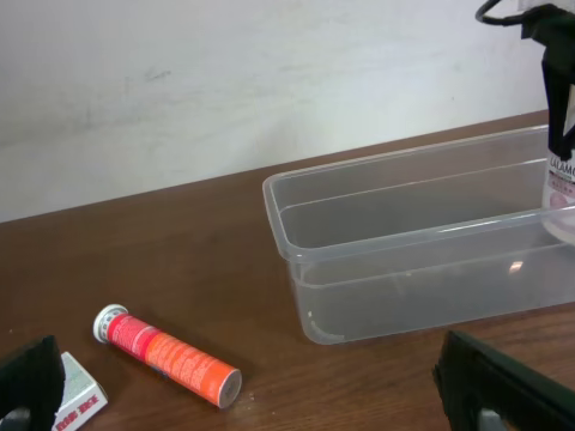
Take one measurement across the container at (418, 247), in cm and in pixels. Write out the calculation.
Real size ~ 15.0 cm
Edge pixels: (441, 143), (473, 319)
Size in pixels = sqrt((473 - 441)**2 + (319 - 143)**2) = 179 px
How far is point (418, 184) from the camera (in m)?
0.35
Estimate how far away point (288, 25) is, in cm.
54.2
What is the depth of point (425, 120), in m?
0.64
